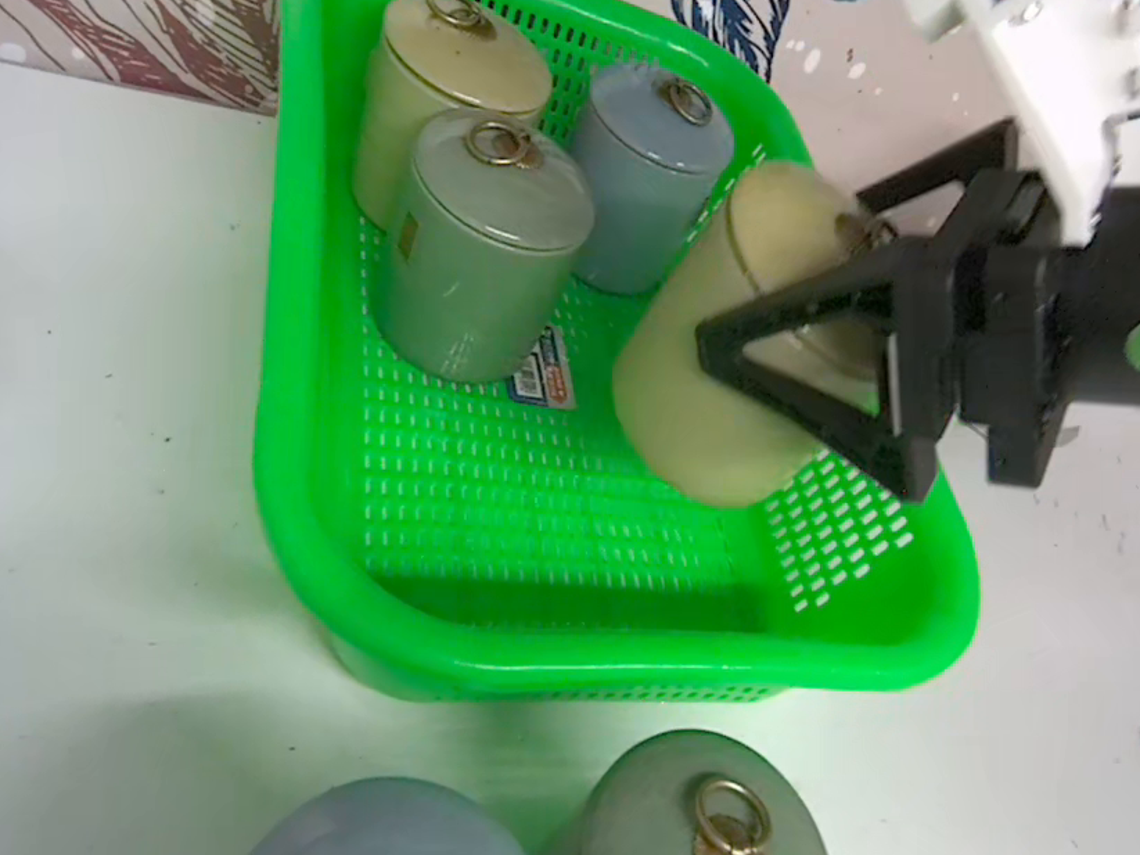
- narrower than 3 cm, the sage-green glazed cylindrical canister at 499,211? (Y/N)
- N.
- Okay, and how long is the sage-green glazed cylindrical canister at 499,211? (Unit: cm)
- In the real world, the longest dimension of the sage-green glazed cylindrical canister at 499,211 is about 10.8 cm.
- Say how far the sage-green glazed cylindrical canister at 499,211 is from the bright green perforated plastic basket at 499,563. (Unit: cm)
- The distance of the sage-green glazed cylindrical canister at 499,211 from the bright green perforated plastic basket at 499,563 is about 13.3 cm.
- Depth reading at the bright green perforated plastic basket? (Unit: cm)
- The distance between the camera and the bright green perforated plastic basket comes out to 38.7 cm.
